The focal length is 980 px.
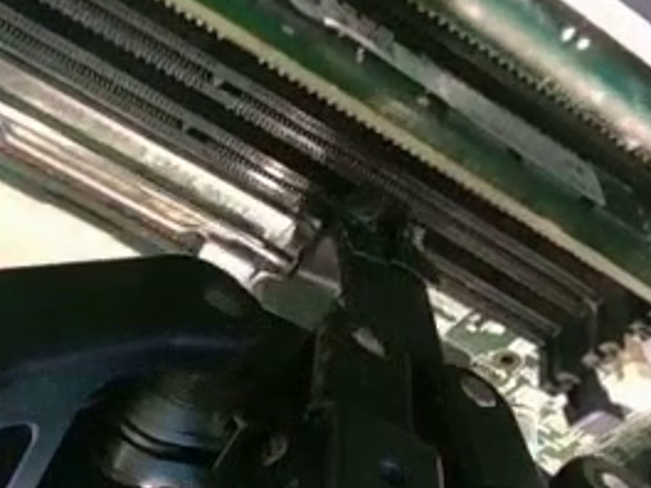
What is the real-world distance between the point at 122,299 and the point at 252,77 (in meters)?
0.050

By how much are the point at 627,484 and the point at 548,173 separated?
3.9cm

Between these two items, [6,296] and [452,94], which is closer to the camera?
[6,296]

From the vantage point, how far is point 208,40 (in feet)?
0.458

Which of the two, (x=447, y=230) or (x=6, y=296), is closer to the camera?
(x=6, y=296)

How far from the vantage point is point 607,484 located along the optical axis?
116mm

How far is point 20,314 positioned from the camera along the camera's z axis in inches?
3.63

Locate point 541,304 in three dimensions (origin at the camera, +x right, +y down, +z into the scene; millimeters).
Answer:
(36, 10, 164)

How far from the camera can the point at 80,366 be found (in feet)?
0.303

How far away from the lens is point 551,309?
164mm

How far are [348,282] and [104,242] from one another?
4.8cm

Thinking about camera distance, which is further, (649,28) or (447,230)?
(447,230)

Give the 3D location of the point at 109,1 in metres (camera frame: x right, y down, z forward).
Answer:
(-0.030, -0.033, 0.136)

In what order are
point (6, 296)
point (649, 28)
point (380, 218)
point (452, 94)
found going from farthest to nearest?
1. point (380, 218)
2. point (452, 94)
3. point (6, 296)
4. point (649, 28)

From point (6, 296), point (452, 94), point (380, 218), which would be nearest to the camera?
point (6, 296)

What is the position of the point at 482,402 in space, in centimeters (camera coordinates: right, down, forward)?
(1.9, 2.0, 12.1)

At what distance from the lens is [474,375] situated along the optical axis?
127mm

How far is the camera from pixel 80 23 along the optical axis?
0.456ft

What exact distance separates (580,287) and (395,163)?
0.120 ft

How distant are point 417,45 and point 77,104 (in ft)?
0.179

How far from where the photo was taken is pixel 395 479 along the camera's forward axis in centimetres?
8.9

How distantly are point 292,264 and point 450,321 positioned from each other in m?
0.031

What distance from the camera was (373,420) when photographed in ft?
0.316
